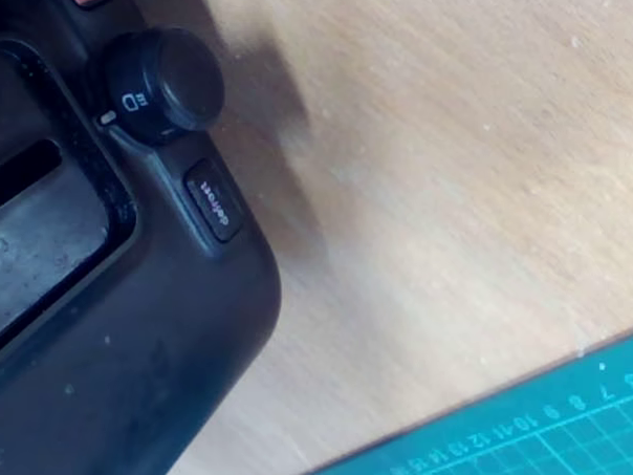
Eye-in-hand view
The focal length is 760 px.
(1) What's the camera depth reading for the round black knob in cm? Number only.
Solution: 25.9
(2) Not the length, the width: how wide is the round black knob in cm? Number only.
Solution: 3.9
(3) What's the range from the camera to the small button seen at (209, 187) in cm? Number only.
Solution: 30.0
